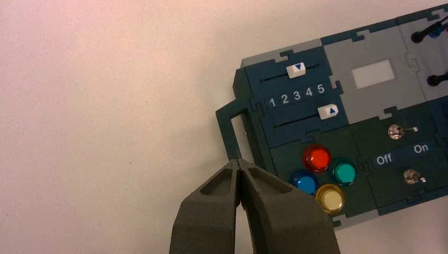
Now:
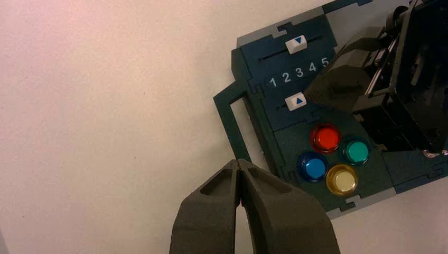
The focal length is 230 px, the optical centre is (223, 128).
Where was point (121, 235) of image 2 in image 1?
[108, 241]
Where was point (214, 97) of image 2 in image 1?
[217, 111]
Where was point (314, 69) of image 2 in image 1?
[310, 93]
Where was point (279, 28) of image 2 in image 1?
[281, 54]
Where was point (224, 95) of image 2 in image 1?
[226, 110]
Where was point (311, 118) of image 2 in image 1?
[305, 139]
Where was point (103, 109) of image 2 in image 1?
[104, 113]
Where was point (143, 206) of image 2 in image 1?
[134, 212]
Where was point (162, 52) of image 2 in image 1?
[167, 64]
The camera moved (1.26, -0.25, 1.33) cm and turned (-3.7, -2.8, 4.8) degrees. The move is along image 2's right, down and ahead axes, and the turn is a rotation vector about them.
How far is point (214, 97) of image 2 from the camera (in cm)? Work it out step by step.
Match in image 1: (217, 111)
Lens distortion: small
Without the rotation = (217, 111) rotated by (3.7, 2.8, -4.8) degrees = (226, 96)
Parallax in x = 226 − 214 = 12 px
Pixels from centre = 226 − 223 = 3 px
Depth = (focal length × move right − pixels from centre × move ahead) / parallax = (230 × 1.26 − 3 × 1.33) / 12 = (289.8 − 3.99) / 12 = 285.81 / 12 = 23.8 cm
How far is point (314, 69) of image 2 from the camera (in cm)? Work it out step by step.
Match in image 1: (310, 93)
Lens distortion: small
Without the rotation = (310, 93) rotated by (3.7, 2.8, -4.8) degrees = (320, 69)
Parallax in x = 320 − 314 = 6 px, too small to triangulate
Depth ≈ 24.4 cm
